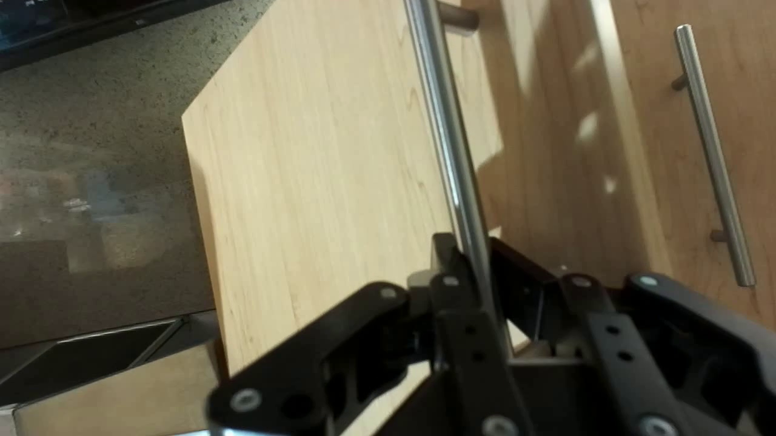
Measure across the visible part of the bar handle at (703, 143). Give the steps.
True span ≈ 20.0 cm
Opposite edges: (675, 31), (740, 286)
Apparent span = √((740 − 675)² + (286 − 31)²) = 263 px
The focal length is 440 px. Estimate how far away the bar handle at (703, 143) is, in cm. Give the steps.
Depth = focal length × true span ÷ apparent span = 440 × 20.0 ÷ 263 = 33.5 cm
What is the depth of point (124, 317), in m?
0.781
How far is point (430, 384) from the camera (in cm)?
9.1
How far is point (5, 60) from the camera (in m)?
0.760
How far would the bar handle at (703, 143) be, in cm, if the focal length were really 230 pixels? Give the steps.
Depth = focal length × true span ÷ apparent span = 230 × 20.0 ÷ 263 = 17.5 cm
